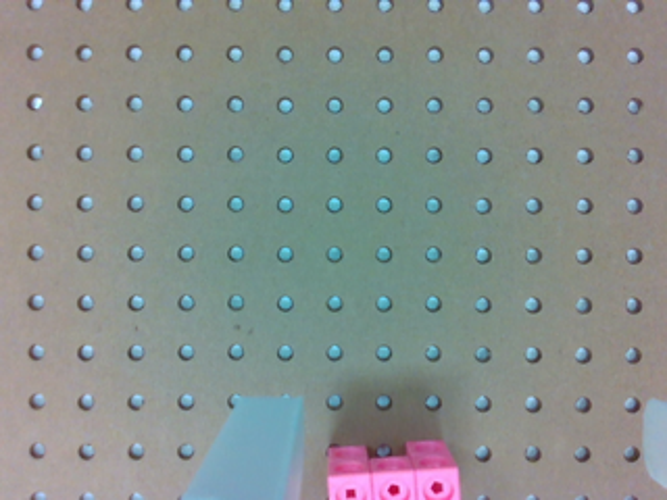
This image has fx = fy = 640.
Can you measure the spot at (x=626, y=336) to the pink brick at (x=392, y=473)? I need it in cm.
14 cm.

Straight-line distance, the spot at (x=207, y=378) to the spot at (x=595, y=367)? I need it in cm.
19 cm.

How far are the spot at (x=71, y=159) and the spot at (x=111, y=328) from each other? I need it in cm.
9 cm.

